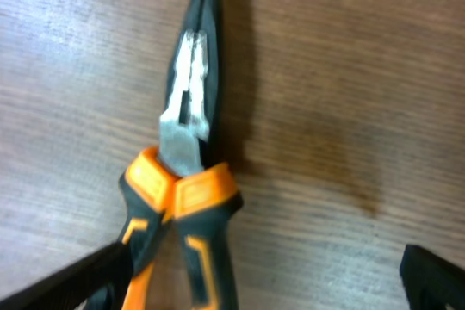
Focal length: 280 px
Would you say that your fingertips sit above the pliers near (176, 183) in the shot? No.
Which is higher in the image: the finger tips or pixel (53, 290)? In the image, the finger tips appear higher than pixel (53, 290).
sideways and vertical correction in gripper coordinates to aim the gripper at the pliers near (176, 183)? Shift 0.029 m to the left and 0.024 m up.
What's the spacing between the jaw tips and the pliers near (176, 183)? 0.039 m in a straight line.
